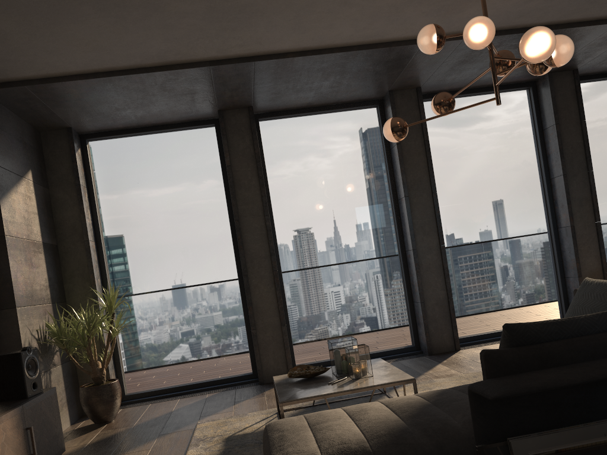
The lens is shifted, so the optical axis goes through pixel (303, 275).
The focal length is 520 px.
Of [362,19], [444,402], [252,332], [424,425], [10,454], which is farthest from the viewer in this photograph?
[252,332]

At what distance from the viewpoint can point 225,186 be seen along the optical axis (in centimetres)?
591

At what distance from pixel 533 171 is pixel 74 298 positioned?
5.47 m

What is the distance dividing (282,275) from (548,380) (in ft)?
13.7

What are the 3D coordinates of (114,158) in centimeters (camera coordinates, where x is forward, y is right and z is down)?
(582, -211, -130)

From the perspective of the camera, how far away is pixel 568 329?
2.28 m

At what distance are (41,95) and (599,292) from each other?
473cm

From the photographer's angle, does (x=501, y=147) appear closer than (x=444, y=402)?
No

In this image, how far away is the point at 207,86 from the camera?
4.93 meters

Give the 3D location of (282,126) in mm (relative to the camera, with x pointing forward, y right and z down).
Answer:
(6026, -242, -1716)

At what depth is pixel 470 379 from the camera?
446 centimetres

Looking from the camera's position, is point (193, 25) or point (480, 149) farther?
point (480, 149)

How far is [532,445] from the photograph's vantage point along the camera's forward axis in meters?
2.04

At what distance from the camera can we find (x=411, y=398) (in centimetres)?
280

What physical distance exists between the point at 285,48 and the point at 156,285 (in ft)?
9.45

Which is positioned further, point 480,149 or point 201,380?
point 480,149

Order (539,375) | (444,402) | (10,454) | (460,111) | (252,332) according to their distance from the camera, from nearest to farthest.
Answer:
(539,375) < (444,402) < (10,454) < (252,332) < (460,111)

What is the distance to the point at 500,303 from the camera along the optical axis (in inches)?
248

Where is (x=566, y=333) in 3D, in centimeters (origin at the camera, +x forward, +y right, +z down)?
(228, 115, 25)

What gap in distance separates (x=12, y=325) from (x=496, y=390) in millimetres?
3875

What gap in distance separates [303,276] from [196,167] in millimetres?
1728

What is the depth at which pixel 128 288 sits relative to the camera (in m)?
5.82

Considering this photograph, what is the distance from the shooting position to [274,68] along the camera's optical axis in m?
4.75
